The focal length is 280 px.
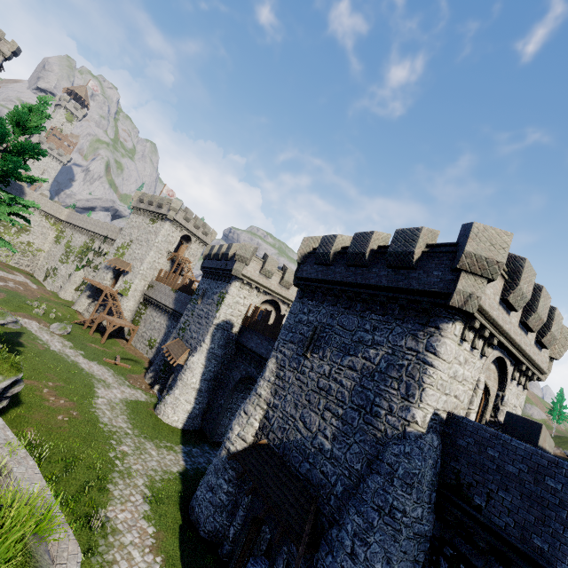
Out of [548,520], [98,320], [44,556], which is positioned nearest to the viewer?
[44,556]

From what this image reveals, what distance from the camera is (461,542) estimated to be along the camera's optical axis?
9047mm

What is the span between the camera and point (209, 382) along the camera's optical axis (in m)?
26.1

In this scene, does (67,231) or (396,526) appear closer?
(396,526)

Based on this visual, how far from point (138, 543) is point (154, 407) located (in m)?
14.8

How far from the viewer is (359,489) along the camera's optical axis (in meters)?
10.1

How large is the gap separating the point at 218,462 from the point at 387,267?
13819mm

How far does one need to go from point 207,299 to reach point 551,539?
1091 inches

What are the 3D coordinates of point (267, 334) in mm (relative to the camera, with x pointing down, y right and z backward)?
(4116, -1348, -23312)

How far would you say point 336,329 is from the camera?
47.4 feet

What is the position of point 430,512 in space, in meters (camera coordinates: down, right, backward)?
(7.53, 4.84, -9.35)

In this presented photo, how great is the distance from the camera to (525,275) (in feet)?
36.2

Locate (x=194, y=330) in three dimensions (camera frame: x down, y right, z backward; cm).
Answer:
(474, -908, -2891)

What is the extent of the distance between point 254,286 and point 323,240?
12313 mm

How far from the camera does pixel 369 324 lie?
42.9ft

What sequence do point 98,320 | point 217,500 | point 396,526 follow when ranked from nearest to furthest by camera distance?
point 396,526
point 217,500
point 98,320

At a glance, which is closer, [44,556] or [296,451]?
[44,556]

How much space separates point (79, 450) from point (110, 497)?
4037mm

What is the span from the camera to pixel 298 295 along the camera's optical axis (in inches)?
701

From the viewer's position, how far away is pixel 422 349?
35.2 ft

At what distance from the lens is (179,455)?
20141 millimetres

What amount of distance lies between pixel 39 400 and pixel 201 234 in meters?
37.1
